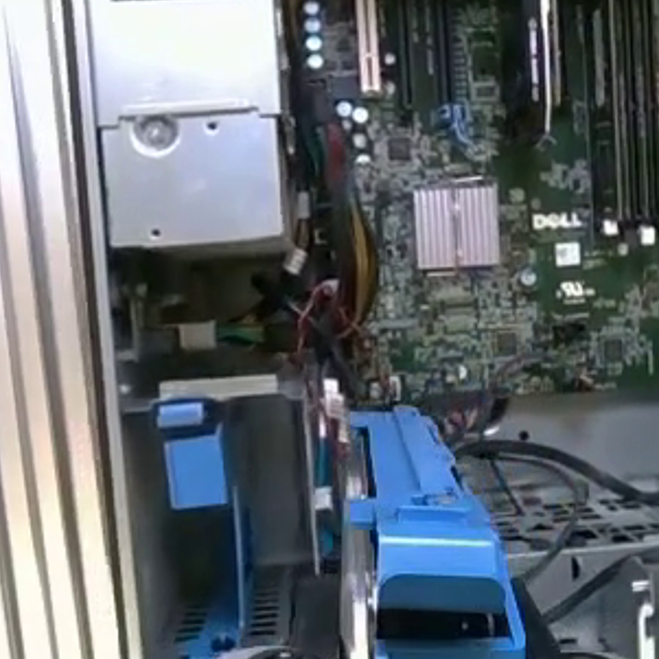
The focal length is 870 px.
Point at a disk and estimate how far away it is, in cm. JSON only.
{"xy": [419, 552], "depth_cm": 12.0}
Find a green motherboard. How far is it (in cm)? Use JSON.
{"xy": [611, 226], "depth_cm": 44.8}
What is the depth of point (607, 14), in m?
0.449
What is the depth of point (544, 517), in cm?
45.2
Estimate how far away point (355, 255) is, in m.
0.394
